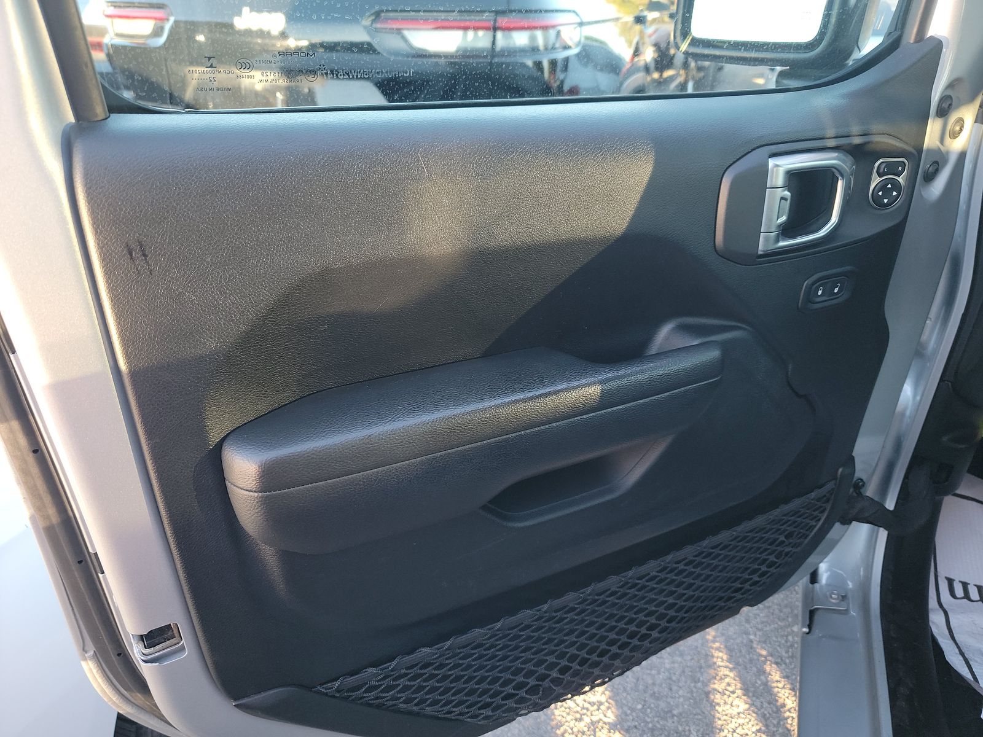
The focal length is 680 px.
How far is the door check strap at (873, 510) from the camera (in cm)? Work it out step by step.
Endpoints: (840, 520), (934, 493)
True span: about 14.6 cm
Span in the image = sqrt((934 - 840)^2 + (520 - 493)^2) = 98 px
Distance from the camera = focal length * true span / span in the image = 680 * 14.6 / 98 = 101.3 cm
